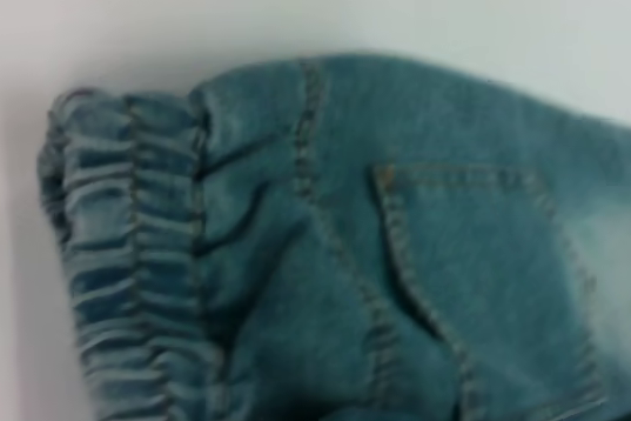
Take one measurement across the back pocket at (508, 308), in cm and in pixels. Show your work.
Physical span ≈ 11.3 cm
Edge pixels: (446, 164), (556, 420)
Apparent span = √((556 − 446)² + (420 − 164)²) = 279 px
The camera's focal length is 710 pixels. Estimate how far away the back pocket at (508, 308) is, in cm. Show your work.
Depth = focal length × physical span ÷ apparent span = 710 × 11.3 ÷ 279 = 28.8 cm
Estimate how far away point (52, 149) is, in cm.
19.2
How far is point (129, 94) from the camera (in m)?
0.196
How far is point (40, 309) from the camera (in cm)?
18.9
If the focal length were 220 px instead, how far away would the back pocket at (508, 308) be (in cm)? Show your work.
Depth = focal length × physical span ÷ apparent span = 220 × 11.3 ÷ 279 = 8.9 cm
